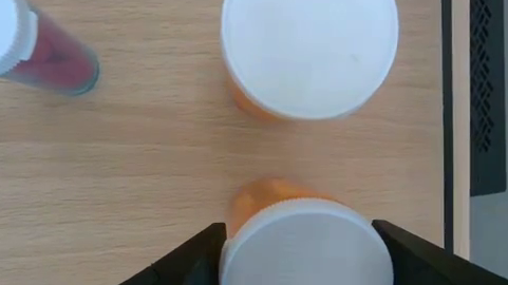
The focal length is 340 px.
Question: Shifting the gripper to the camera's left: is that moving closer to the red-filled bottle at (4, 39)?
(1) no (2) yes
Answer: 2

Question: With x increasing to the right across the image, is the x-coordinate of the white cap at (306, 280) less than that of the red-filled bottle at (4, 39)?
(1) yes (2) no
Answer: 2

Question: If the screen darkens row by row starting at the bottom, which of the white cap at (306, 280) or the red-filled bottle at (4, 39) goes dark first?
(1) the red-filled bottle (2) the white cap
Answer: 2

